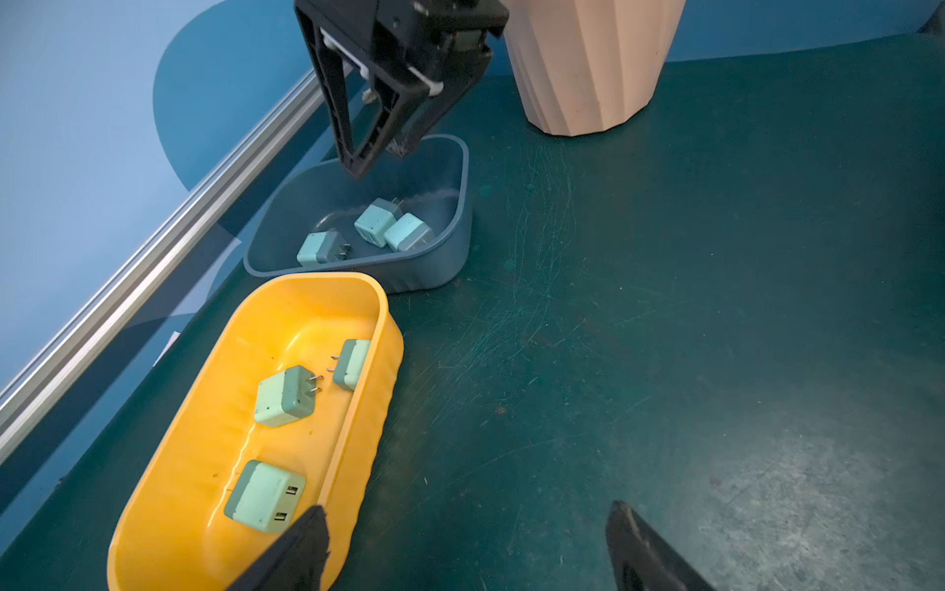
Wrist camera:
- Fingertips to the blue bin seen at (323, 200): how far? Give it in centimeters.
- 41.9 centimeters
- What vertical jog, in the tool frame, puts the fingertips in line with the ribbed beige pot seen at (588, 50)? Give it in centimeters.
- up: 15.3 centimeters
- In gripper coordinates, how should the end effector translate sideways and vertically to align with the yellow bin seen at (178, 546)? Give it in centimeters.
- left: 21.1 centimeters and down: 16.2 centimeters
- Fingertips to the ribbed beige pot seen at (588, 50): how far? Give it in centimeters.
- 36.3 centimeters
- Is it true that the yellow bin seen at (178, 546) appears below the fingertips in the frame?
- yes
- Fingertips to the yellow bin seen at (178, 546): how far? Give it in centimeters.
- 27.8 centimeters
